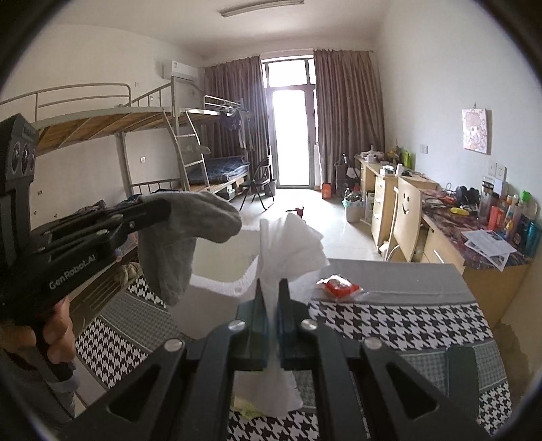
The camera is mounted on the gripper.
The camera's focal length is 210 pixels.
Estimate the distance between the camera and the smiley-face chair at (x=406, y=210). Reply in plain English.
Looks like 99.6 cm.
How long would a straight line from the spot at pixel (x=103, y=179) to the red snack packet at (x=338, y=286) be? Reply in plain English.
It's about 265.1 cm.
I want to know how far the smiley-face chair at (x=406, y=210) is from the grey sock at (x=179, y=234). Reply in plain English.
Best guess: 119.0 cm.
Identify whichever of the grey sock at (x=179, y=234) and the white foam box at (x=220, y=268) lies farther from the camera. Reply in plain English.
The white foam box is further.
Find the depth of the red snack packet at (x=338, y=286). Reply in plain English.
It's 41.5 cm away.
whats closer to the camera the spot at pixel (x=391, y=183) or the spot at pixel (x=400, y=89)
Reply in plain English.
The spot at pixel (x=391, y=183).
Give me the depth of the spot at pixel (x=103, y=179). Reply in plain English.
Depth: 180.2 cm.
